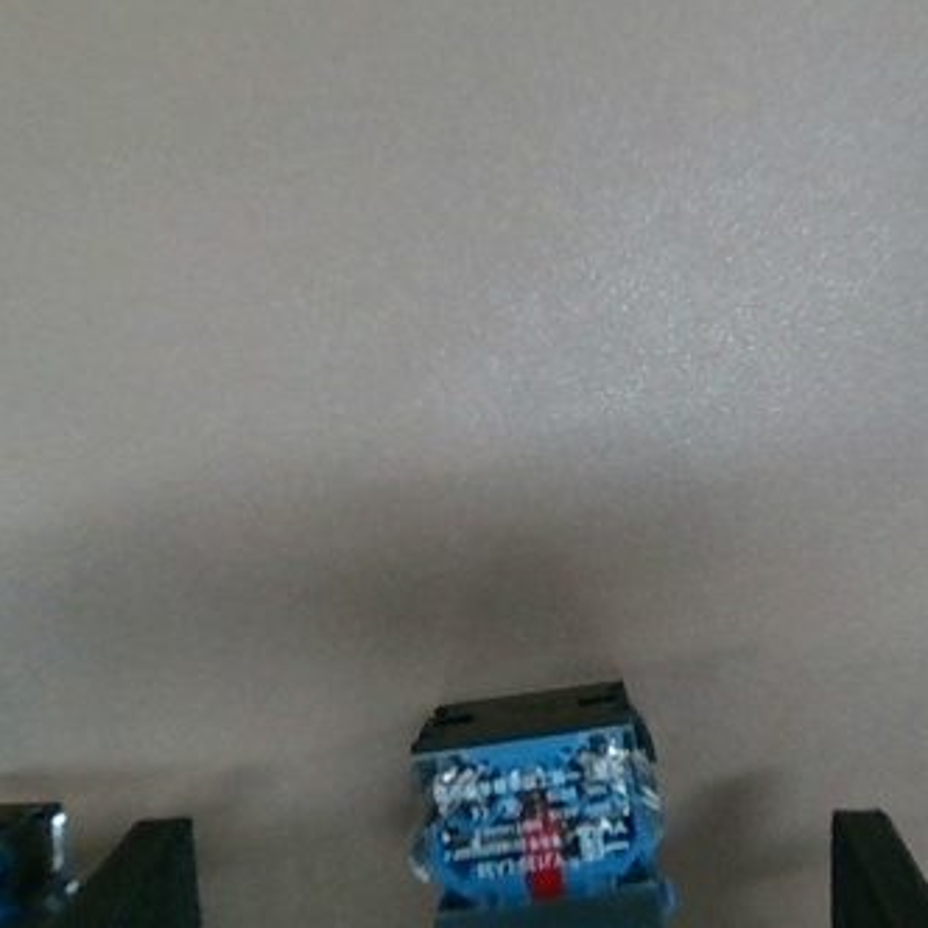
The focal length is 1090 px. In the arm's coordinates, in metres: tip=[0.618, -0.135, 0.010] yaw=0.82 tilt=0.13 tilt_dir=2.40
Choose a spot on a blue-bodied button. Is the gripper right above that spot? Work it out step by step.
Blue-bodied button: pixel (540, 845)
Going straight down, the gripper lands at: (514, 834)
Offset right in the picture ~ 0.004 m
Offset up in the picture ~ 0.001 m
Picture right, in the arm's axes = (cos(yaw), sin(yaw)) = (cos(0.82), sin(0.82)) = (0.682, 0.731)
Picture up, in the arm's axes = (-sin(yaw), cos(yaw)) = (-0.731, 0.682)
Move = offset right * picture right + offset up * picture up = 0.004 * (0.682, 0.731) + 0.001 * (-0.731, 0.682) = (0.002, 0.004) m
New position = tip + move = (0.618, -0.135) + (0.002, 0.004) = (0.620, -0.131) m
Length of the move = sqrt(0.002**2 + 0.004**2) = 0.004 m
Lined up (within 0.02 m)? 0.004 < 0.02, so yes
